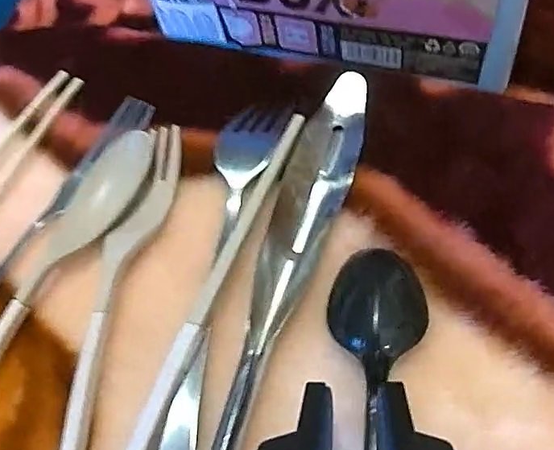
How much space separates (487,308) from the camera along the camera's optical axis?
0.14m

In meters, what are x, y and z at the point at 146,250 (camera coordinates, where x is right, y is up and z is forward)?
(-0.047, -0.009, 0.173)

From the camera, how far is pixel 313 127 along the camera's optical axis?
18.1cm

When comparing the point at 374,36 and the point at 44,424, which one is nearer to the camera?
the point at 44,424

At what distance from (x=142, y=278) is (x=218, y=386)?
49 mm

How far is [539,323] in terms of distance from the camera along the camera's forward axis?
0.435ft

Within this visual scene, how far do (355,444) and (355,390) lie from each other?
0.63 inches

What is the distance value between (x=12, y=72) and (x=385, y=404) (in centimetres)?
28.7

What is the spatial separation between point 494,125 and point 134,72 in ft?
0.56

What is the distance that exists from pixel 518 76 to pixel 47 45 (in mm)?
275

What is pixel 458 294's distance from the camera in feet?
0.47

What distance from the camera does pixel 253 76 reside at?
0.709 ft

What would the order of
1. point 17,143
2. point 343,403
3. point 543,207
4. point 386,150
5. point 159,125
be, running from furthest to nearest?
point 17,143 > point 159,125 > point 386,150 > point 543,207 > point 343,403

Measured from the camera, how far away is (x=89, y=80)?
23.8 cm

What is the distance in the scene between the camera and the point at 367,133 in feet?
0.60

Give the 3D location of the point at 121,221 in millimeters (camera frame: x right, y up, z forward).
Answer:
(-58, 2, 178)

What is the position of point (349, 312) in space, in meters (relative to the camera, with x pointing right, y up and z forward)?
(0.021, -0.025, 0.139)

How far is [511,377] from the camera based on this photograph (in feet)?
0.41

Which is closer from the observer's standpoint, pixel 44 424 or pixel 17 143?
pixel 44 424

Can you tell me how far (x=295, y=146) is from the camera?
0.18 m

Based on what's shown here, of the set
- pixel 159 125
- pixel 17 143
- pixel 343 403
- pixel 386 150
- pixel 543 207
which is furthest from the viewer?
pixel 17 143

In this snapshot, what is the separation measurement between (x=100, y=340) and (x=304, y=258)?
0.239 ft

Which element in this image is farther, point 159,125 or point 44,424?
point 159,125
